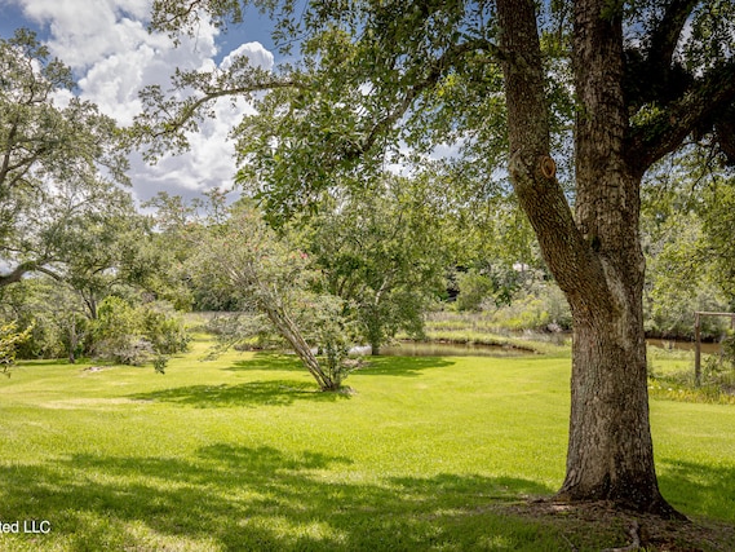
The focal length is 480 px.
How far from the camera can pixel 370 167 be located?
5629mm

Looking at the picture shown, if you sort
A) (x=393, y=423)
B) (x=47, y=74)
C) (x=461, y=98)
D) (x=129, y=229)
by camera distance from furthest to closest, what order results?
1. (x=129, y=229)
2. (x=47, y=74)
3. (x=393, y=423)
4. (x=461, y=98)

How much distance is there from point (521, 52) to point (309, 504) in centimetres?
547

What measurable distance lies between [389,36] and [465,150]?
14.8ft

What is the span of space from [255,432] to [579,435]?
756cm

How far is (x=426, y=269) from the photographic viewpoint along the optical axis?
2648 centimetres

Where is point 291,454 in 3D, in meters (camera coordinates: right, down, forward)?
(-1.45, 3.39, 9.12)

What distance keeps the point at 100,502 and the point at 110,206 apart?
2254 cm

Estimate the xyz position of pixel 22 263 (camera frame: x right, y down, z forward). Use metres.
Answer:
(-17.17, -0.64, 23.40)

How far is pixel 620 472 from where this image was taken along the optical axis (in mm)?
4833

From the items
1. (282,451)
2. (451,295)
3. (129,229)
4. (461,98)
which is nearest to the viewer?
(461,98)

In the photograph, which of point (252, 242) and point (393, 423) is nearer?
point (393, 423)

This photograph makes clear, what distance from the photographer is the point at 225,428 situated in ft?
35.7

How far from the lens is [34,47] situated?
70.1ft

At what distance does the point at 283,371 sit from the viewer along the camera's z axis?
22550 millimetres

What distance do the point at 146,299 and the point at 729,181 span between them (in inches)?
1159

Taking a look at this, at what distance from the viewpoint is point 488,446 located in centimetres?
1019

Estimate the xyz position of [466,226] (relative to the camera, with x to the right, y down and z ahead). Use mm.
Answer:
(1922, -950, 9399)

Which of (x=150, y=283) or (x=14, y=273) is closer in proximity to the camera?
(x=14, y=273)

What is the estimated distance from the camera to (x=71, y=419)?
10685 millimetres

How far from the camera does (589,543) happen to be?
3975 millimetres

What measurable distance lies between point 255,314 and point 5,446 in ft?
29.1

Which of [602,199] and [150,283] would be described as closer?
[602,199]
